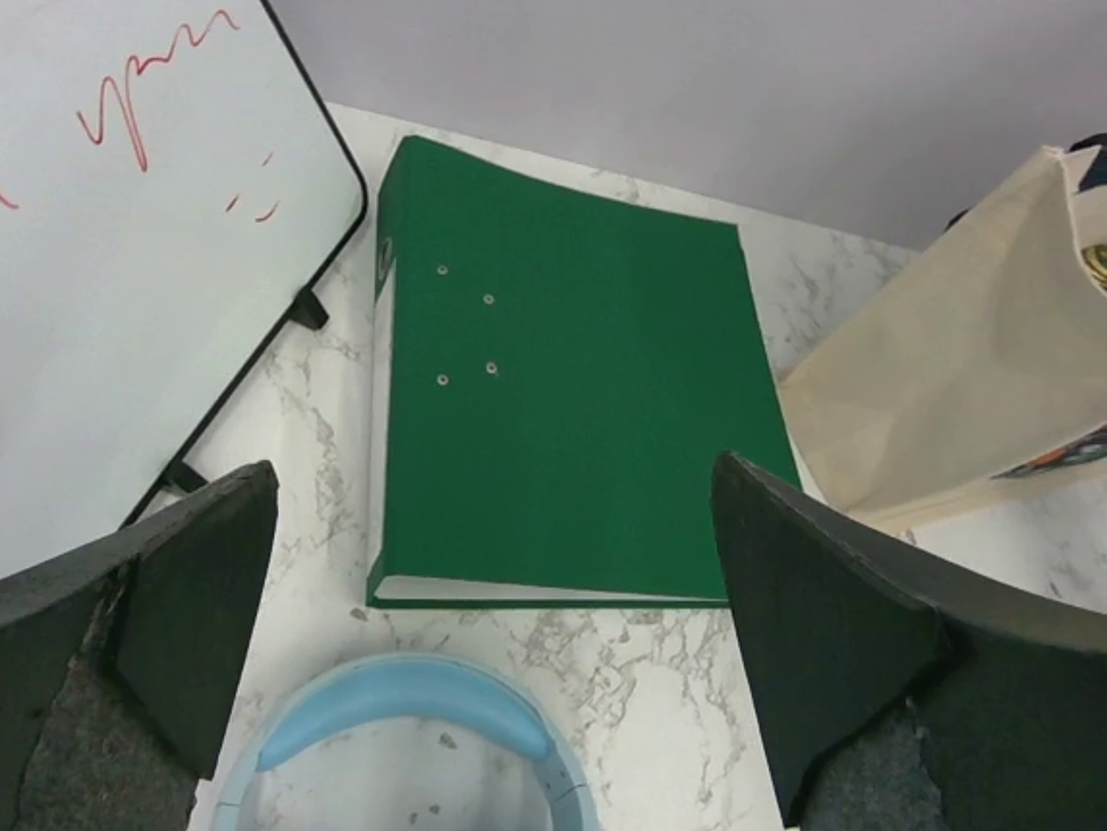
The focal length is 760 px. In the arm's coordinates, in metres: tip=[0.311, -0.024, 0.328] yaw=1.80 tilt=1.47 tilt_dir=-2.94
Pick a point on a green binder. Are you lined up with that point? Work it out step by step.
Green binder: pixel (572, 362)
Going straight down, the gripper lands at: (342, 735)
Error right in the image ~ 0.120 m
Error up in the image ~ 0.219 m
Image right, in the arm's axes = (cos(yaw), sin(yaw)) = (cos(1.80), sin(1.80)) = (-0.227, 0.974)
Image up, in the arm's axes = (-sin(yaw), cos(yaw)) = (-0.974, -0.227)
Move = error right * image right + error up * image up = 0.120 * (-0.227, 0.974) + 0.219 * (-0.974, -0.227) = (-0.241, 0.067) m
Goal = tip + move = (0.311, -0.024) + (-0.241, 0.067) = (0.070, 0.043) m
Distance to move = sqrt((-0.241)**2 + 0.067**2) = 0.250 m
Lined up (within 0.02 m)? 0.250 >= 0.02, so no
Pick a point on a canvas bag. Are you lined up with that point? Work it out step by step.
Canvas bag: pixel (966, 373)
Going straight down, the gripper lands at: (342, 735)
Error right in the image ~ 0.340 m
Error up in the image ~ 0.189 m
Image right, in the arm's axes = (cos(yaw), sin(yaw)) = (cos(1.80), sin(1.80)) = (-0.227, 0.974)
Image up, in the arm's axes = (-sin(yaw), cos(yaw)) = (-0.974, -0.227)
Move = error right * image right + error up * image up = 0.340 * (-0.227, 0.974) + 0.189 * (-0.974, -0.227) = (-0.261, 0.288) m
Goal = tip + move = (0.311, -0.024) + (-0.261, 0.288) = (0.050, 0.264) m
Distance to move = sqrt((-0.261)**2 + 0.288**2) = 0.389 m
Lined up (within 0.02 m)? 0.389 >= 0.02, so no
